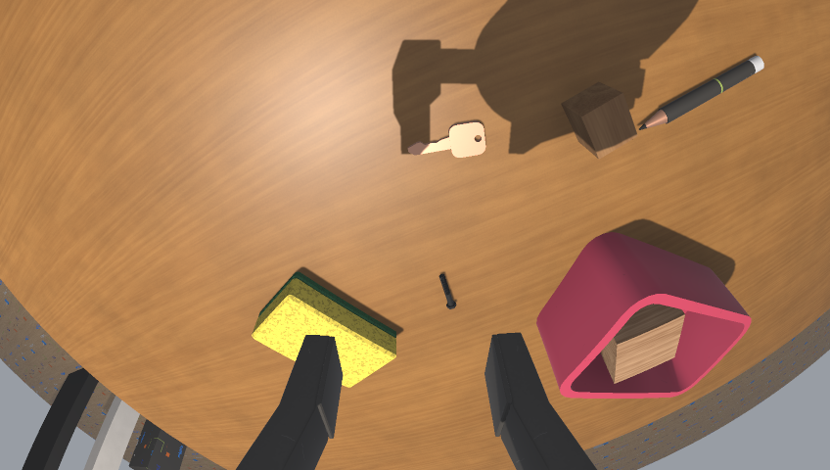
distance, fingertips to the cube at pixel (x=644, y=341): 194 mm.
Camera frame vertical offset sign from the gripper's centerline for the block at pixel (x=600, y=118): Up.
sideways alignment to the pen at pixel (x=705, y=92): 179 mm to the right.
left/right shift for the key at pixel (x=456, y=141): 24 mm to the right.
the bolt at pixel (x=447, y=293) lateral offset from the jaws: 24 mm to the right.
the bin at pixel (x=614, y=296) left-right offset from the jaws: 120 mm to the right.
